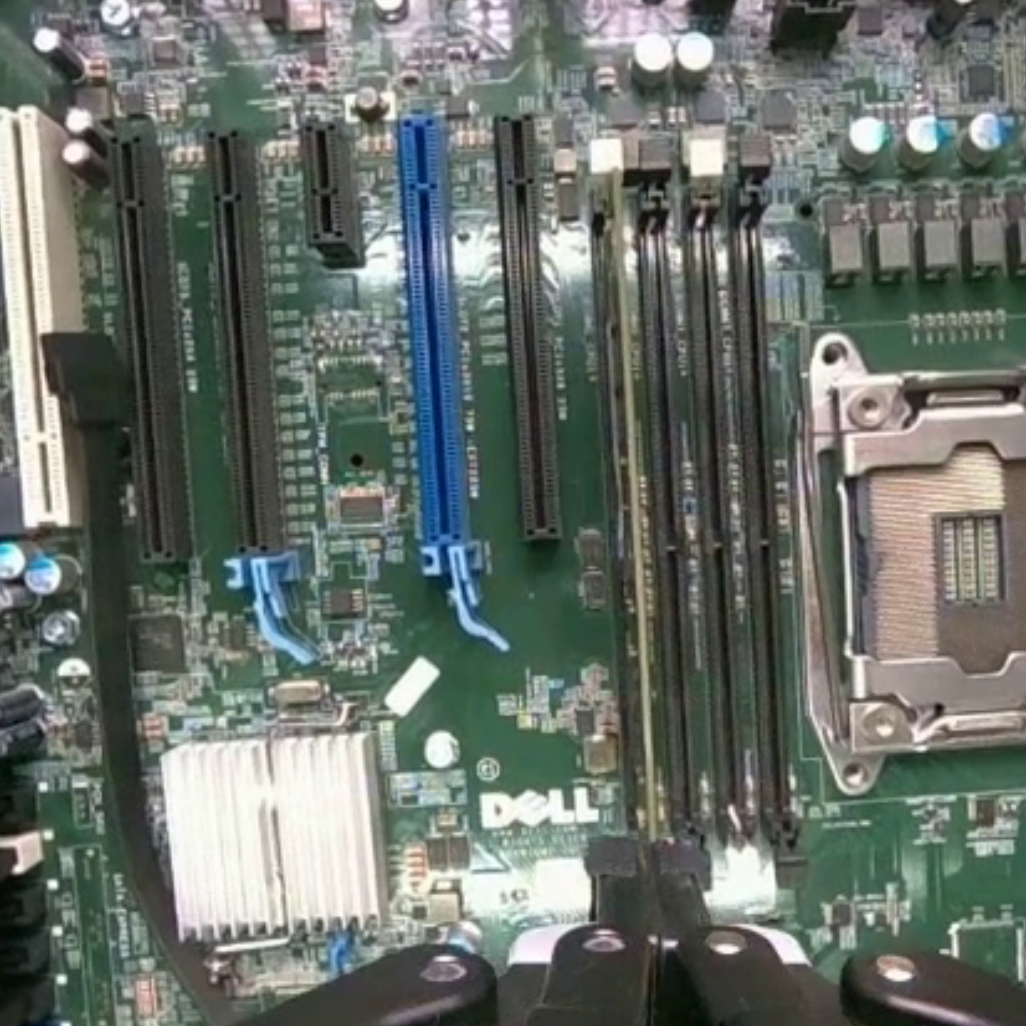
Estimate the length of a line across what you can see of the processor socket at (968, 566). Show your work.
True size: about 8.4 cm
Endpoints: (957, 373), (980, 745)
Apparent size = sqrt((980 - 957)^2 + (745 - 373)^2) = 373 px
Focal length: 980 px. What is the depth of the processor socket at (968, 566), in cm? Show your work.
Depth = focal length * true size / apparent size = 980 * 8.4 / 373 = 22.1 cm
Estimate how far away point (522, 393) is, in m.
0.21
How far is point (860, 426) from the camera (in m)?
0.22
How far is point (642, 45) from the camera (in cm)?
20.8
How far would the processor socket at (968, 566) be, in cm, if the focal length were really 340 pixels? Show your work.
Depth = focal length * true size / apparent size = 340 * 8.4 / 373 = 7.7 cm
